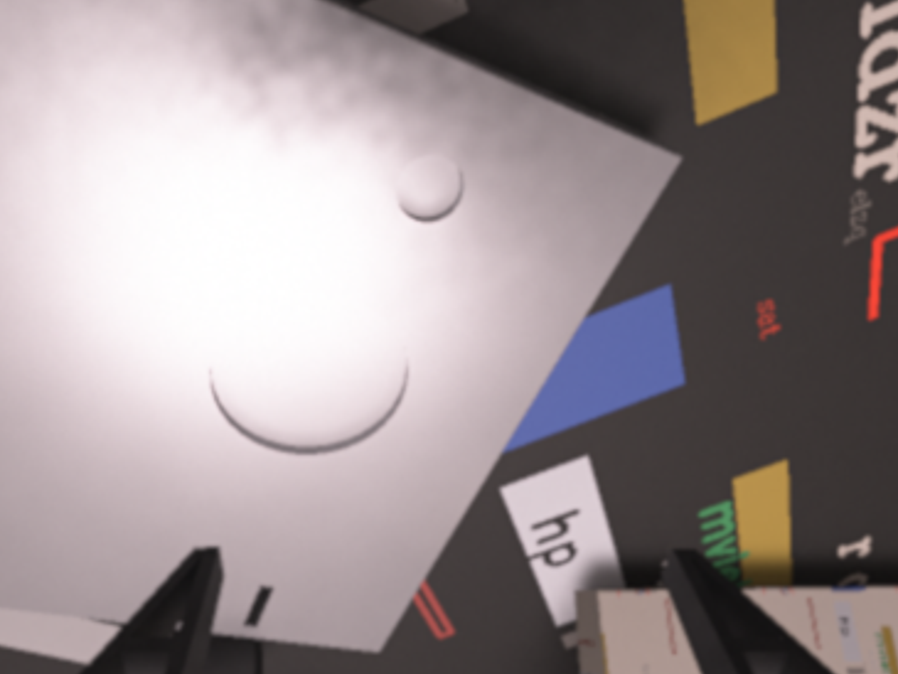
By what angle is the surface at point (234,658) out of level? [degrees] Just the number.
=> 90
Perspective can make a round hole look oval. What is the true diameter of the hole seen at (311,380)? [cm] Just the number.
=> 4.9
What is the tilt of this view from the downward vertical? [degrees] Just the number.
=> 34
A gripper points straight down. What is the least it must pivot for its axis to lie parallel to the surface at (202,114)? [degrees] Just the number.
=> 90
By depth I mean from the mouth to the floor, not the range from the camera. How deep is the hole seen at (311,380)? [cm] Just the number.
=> 0.4
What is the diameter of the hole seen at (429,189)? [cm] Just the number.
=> 1.5
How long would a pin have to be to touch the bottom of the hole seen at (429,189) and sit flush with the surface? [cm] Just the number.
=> 0.3
